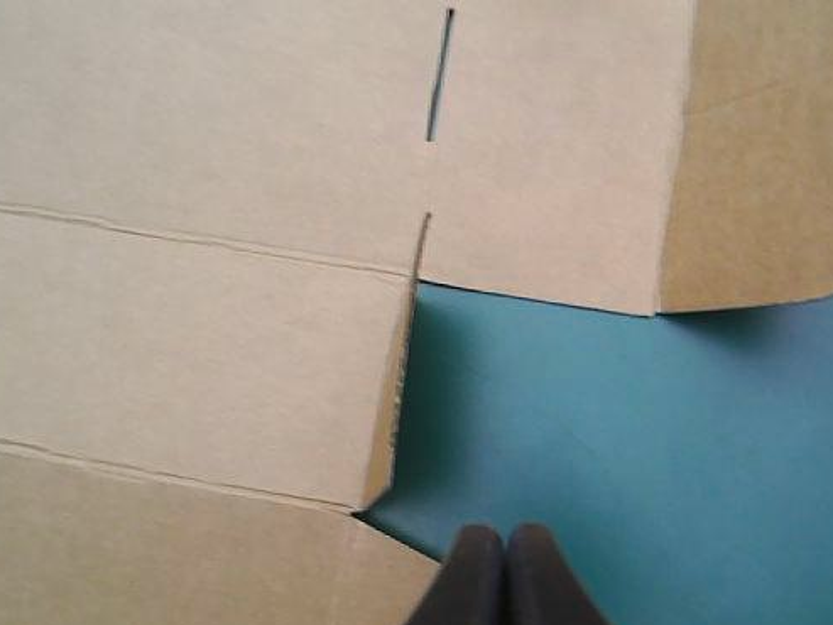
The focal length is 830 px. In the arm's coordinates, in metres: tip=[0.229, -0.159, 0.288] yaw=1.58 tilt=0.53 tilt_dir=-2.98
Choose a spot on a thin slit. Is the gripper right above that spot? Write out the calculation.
Thin slit: at (440, 76)
Spot straight below the gripper: (536, 531)
Gap right in the image: about -0.044 m
Gap up in the image: about 0.193 m
Image right, in the arm's axes = (cos(yaw), sin(yaw)) = (cos(1.58), sin(1.58)) = (-0.009, 1.000)
Image up, in the arm's axes = (-sin(yaw), cos(yaw)) = (-1.000, -0.009)
Move = gap right * image right + gap up * image up = -0.044 * (-0.009, 1.000) + 0.193 * (-1.000, -0.009) = (-0.193, -0.046) m
Target = tip + move = (0.229, -0.159) + (-0.193, -0.046) = (0.036, -0.205) m
Length of the move = sqrt((-0.193)^2 + (-0.046)^2) = 0.198 m
Lined up (within 0.02 m)? 0.198 >= 0.02, so no
